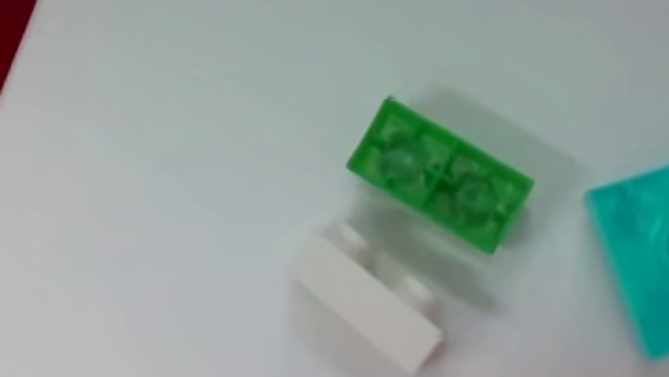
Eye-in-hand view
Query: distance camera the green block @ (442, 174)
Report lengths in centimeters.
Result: 20.8 cm
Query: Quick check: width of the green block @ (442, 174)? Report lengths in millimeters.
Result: 16 mm
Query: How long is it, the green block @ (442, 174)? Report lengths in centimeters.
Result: 3.2 cm
